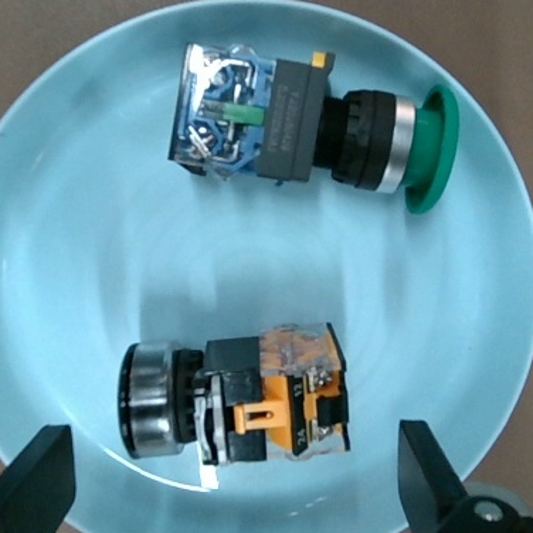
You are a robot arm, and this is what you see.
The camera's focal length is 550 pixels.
breadth of the green cap at (x=431, y=152): 1.2cm
max dimension of the green cap at (x=431, y=152): 3.6cm
the orange switch at (x=241, y=399)/the light blue plate at (x=71, y=250) farther from lens: the light blue plate
